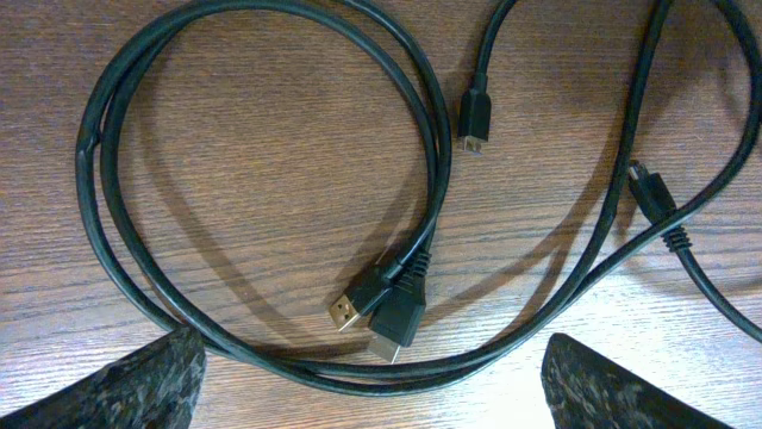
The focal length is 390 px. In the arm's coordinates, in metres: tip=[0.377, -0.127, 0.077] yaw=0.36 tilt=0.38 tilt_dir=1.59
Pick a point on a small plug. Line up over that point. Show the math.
Small plug: pixel (474, 101)
Spot straight below the gripper: (355, 268)
Error right in the picture ≈ 0.052 m
Error up in the picture ≈ 0.078 m
Picture right, in the arm's axes = (cos(yaw), sin(yaw)) = (cos(0.36), sin(0.36)) = (0.936, 0.352)
Picture up, in the arm's axes = (-sin(yaw), cos(yaw)) = (-0.352, 0.936)
Move = error right * picture right + error up * picture up = 0.052 * (0.936, 0.352) + 0.078 * (-0.352, 0.936) = (0.021, 0.091) m
Goal = tip + move = (0.377, -0.127) + (0.021, 0.091) = (0.398, -0.036) m
Distance to move = sqrt(0.021^2 + 0.091^2) = 0.093 m
Lined up before the move (within 0.02 m)? 0.093 >= 0.02, so no
